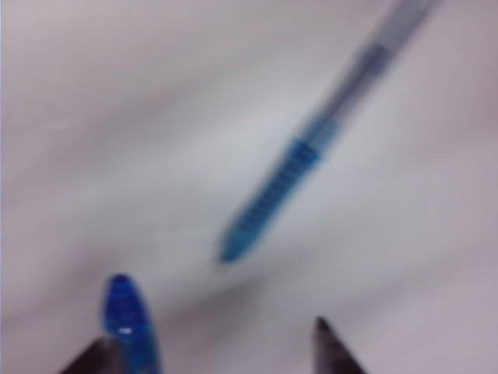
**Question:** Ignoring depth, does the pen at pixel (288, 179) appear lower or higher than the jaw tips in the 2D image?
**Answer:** higher

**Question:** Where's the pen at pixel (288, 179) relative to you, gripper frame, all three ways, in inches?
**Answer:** 0.8 inches to the right, 0.9 inches up, 1.7 inches forward

